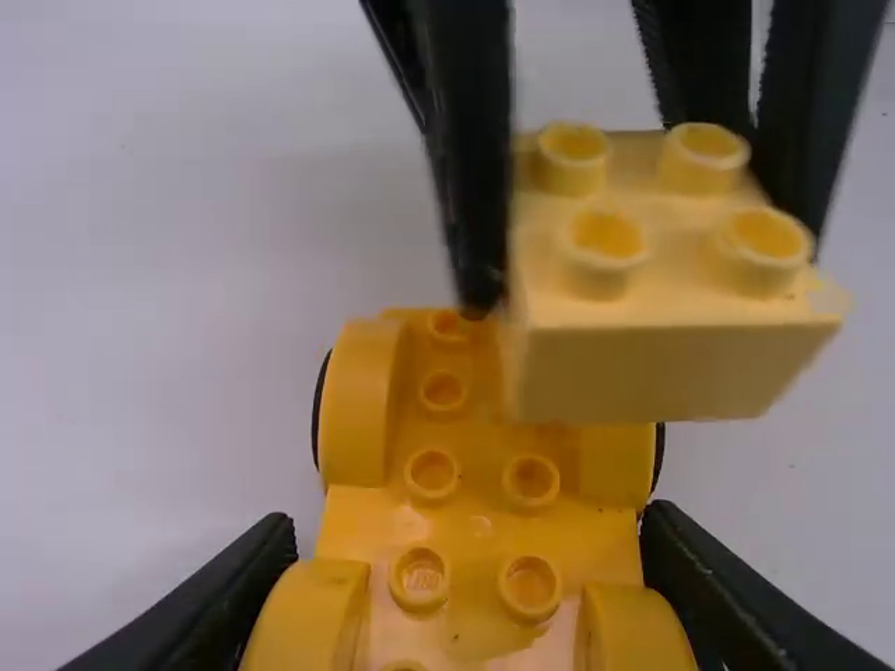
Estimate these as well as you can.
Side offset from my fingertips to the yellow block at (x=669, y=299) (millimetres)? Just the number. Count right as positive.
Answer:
+21
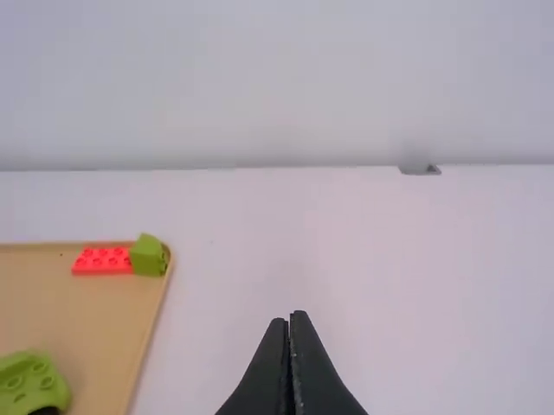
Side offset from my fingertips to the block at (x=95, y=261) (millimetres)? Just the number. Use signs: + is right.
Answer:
-201
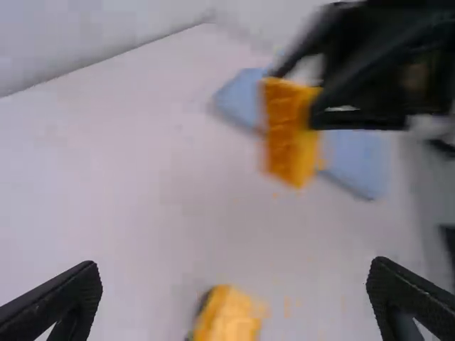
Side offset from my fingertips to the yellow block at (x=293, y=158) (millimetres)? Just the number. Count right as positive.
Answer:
+32
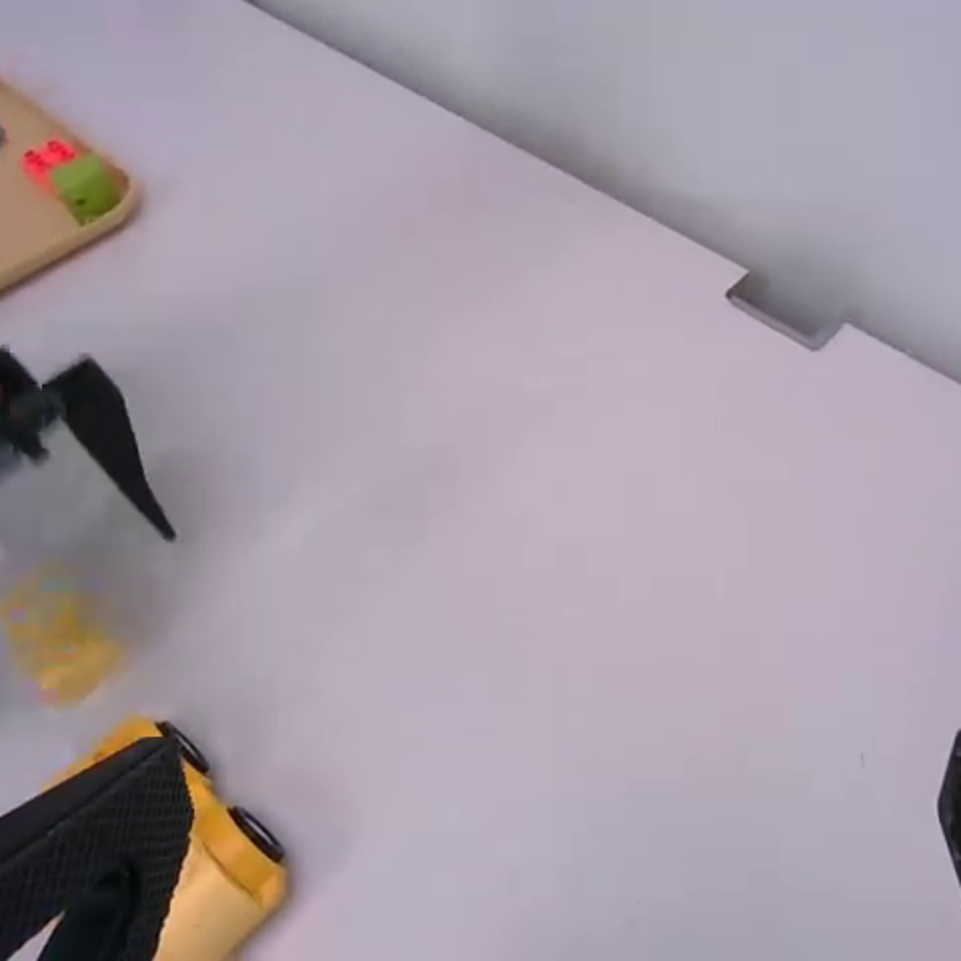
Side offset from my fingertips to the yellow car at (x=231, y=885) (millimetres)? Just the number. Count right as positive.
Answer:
-111
